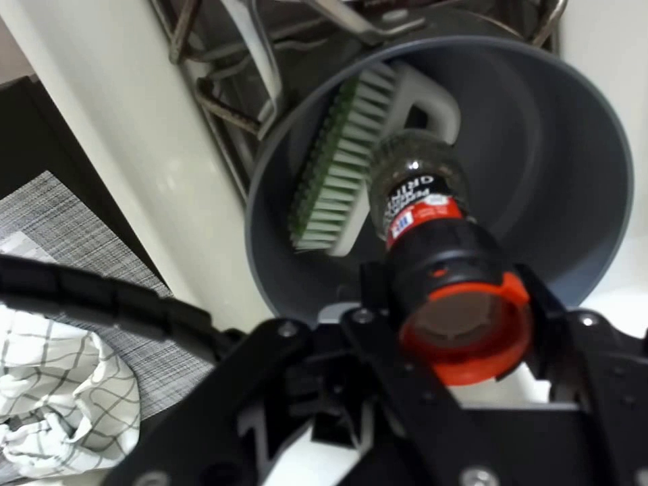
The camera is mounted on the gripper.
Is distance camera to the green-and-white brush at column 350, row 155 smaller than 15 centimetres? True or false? False.
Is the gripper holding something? Yes, the gripper is holding a bottle.
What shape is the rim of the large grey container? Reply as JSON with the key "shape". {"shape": "round"}
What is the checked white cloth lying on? A grey woven mat
